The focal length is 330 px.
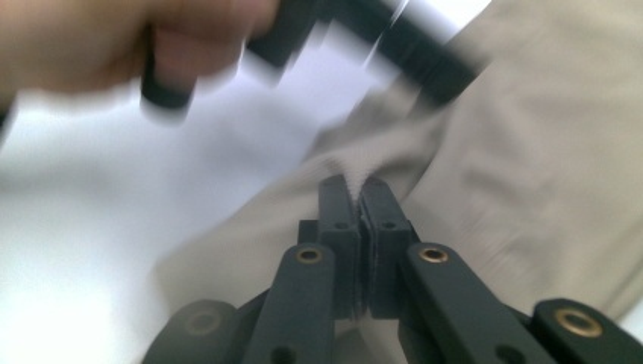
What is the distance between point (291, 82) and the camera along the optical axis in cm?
22.3

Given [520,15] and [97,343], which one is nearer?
[97,343]

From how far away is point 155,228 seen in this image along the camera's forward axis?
0.543 feet

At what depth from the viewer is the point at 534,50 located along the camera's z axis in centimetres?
21.3

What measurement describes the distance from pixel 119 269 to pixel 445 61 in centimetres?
16.4

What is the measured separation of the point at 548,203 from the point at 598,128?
0.068 m

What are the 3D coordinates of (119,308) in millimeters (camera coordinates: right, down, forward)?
(-88, 56, 143)

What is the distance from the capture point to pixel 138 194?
17.9 centimetres

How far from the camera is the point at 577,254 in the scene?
12.3 centimetres

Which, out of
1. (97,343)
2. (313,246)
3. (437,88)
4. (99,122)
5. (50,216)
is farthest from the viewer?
(99,122)

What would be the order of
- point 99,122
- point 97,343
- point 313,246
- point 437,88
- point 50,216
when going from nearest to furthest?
point 313,246
point 437,88
point 97,343
point 50,216
point 99,122

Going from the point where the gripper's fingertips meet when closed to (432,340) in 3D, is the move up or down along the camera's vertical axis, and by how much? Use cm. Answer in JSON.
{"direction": "down", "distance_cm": 2.1}

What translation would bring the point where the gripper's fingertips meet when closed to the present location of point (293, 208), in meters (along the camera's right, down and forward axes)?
(-0.020, 0.004, 0.018)

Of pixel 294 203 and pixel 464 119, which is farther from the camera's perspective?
pixel 464 119

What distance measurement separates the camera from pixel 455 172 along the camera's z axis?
15.6 centimetres

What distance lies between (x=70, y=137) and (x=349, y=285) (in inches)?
8.72

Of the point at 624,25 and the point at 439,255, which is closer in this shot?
the point at 439,255

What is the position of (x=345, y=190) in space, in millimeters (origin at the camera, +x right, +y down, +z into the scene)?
(7, 3, 98)

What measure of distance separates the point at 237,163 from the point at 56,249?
9.8 centimetres

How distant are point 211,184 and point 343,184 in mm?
100

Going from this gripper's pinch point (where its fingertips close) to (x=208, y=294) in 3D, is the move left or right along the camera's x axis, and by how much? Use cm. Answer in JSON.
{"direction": "left", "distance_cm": 4.8}

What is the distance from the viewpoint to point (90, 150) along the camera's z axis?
0.202 meters

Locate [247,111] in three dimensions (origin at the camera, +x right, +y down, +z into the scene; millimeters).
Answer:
(-47, -45, 210)

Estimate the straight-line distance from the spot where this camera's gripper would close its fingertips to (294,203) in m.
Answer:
0.027

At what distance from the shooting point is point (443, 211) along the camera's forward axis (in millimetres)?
140

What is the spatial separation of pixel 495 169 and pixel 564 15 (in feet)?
0.522

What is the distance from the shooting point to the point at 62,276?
0.154m
